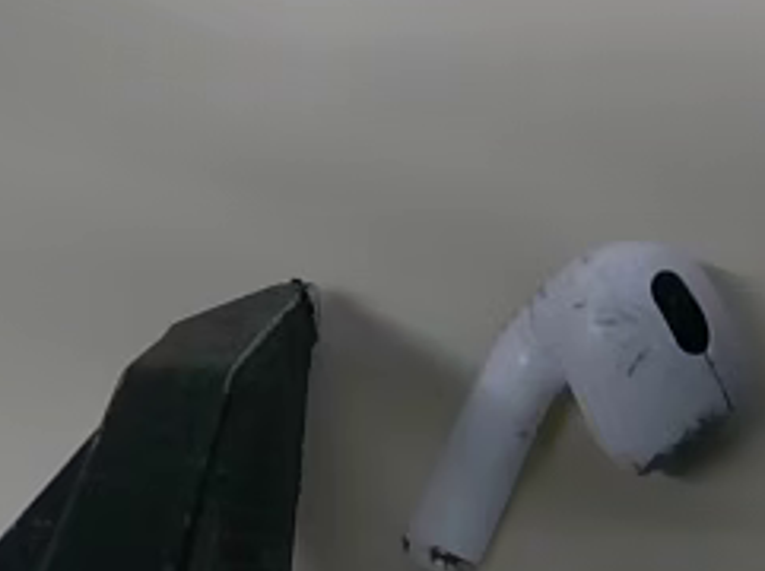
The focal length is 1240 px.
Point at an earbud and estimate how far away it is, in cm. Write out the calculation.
Location: (630, 325)
Edges: (425, 562), (710, 277)
Size in pixels = sqrt((710 - 425)^2 + (562 - 277)^2) = 403 px
Real size: about 3.2 cm
Depth = focal length * real size / size in pixels = 1240 * 3.2 / 403 = 9.8 cm
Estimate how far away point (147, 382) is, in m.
0.075
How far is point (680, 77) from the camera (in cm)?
10.6
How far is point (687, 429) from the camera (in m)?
0.094
